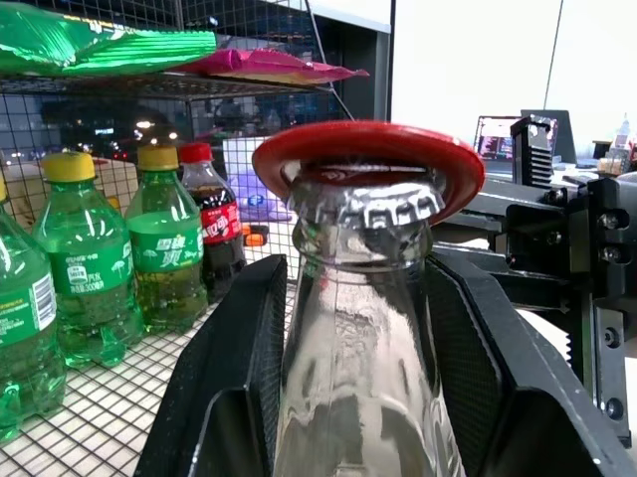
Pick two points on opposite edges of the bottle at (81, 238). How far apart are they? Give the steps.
Physical size ≈ 16.0 cm
Edge pixels: (60, 153), (113, 364)
Apparent size = √((113 - 60)² + (364 - 153)²) = 218 px
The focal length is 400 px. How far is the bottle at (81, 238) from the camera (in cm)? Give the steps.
Depth = focal length × physical size / apparent size = 400 × 16.0 / 218 = 29.4 cm
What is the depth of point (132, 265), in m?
0.306
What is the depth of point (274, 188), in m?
0.089
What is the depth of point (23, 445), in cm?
23.1
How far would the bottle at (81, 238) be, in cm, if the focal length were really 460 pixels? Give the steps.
Depth = focal length × physical size / apparent size = 460 × 16.0 / 218 = 33.8 cm
